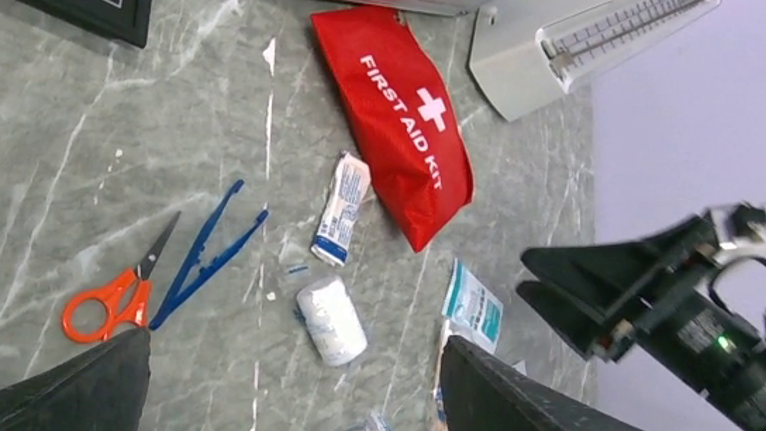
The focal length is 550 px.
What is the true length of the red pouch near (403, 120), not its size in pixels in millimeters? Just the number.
175
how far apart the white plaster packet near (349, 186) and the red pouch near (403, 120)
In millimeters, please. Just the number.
62
